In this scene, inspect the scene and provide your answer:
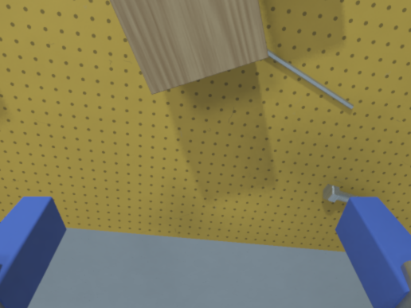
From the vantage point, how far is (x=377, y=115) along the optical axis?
7.41 inches

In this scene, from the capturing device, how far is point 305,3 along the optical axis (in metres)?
0.151

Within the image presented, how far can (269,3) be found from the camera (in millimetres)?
151

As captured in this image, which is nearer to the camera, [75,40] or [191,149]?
[75,40]

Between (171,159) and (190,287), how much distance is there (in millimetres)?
1485

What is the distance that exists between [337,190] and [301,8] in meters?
0.134

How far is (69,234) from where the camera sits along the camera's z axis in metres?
1.253

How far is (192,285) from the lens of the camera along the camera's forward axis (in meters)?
1.486

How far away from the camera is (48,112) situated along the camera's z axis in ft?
0.607

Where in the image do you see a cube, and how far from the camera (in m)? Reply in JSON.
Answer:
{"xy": [186, 19], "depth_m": 0.107}

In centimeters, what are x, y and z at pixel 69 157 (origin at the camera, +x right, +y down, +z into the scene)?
(-10.3, 0.2, 20.5)

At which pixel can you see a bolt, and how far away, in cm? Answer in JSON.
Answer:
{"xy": [335, 194], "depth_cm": 21.1}

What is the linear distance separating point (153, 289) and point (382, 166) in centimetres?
155.5

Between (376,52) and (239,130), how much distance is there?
94 mm

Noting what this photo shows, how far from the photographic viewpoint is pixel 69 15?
0.153m

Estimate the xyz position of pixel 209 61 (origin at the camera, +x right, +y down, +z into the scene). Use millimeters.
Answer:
(2, -39, 115)

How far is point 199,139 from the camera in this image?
198 mm
